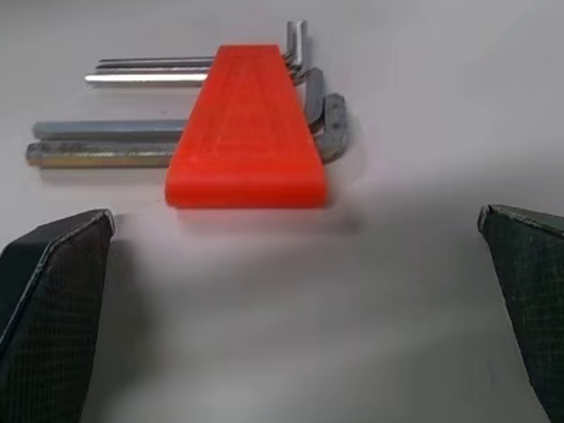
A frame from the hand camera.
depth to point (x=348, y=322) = 9.7 centimetres
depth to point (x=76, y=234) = 8.0 centimetres
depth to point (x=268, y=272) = 10.3 centimetres
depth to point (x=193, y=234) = 10.7 centimetres
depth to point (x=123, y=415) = 8.3 centimetres
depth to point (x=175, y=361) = 9.2 centimetres
